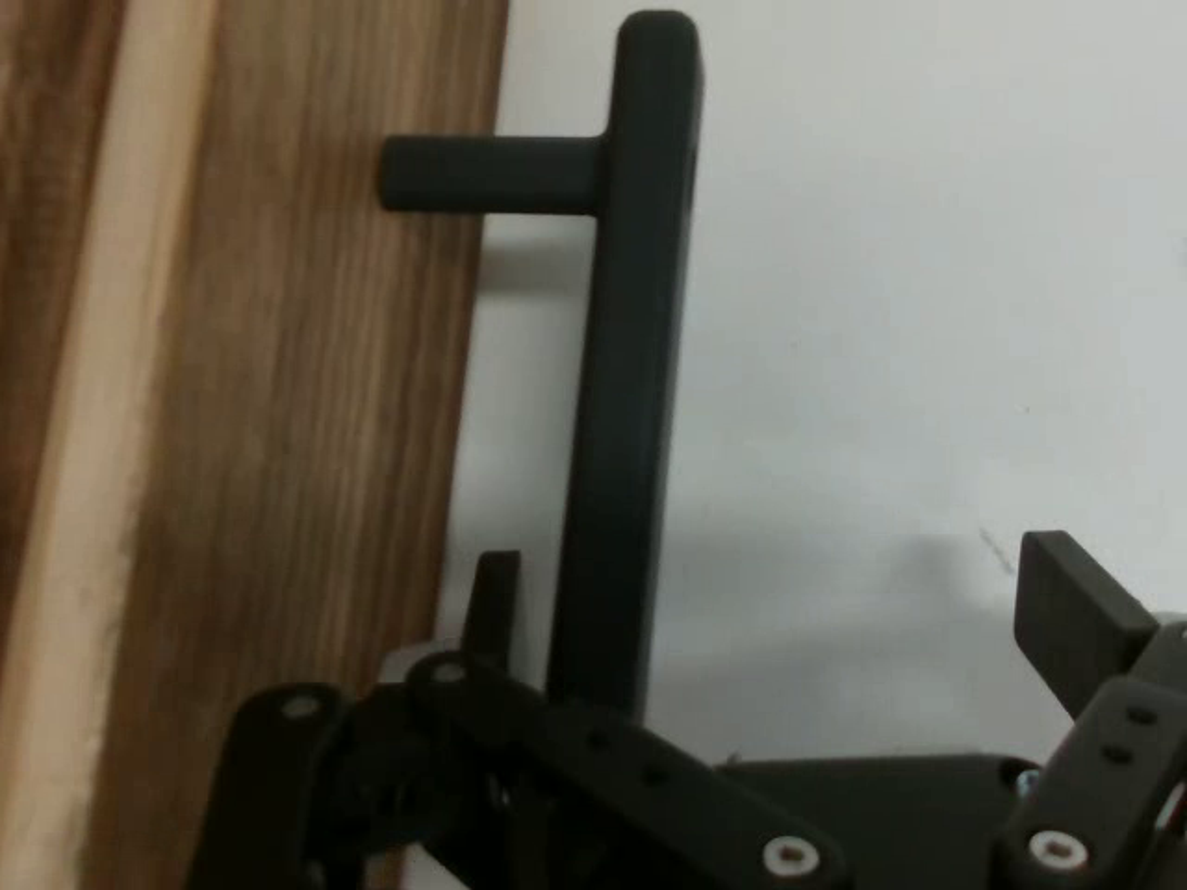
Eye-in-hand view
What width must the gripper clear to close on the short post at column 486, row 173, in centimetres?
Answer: 1.2 cm.
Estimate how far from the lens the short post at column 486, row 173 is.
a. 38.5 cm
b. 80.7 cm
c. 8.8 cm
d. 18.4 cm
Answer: d.
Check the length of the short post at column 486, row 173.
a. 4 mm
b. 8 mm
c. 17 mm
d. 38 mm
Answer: d.
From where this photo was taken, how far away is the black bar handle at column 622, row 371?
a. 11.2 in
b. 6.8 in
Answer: b.
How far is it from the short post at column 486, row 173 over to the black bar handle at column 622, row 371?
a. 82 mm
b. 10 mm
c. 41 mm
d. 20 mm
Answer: c.
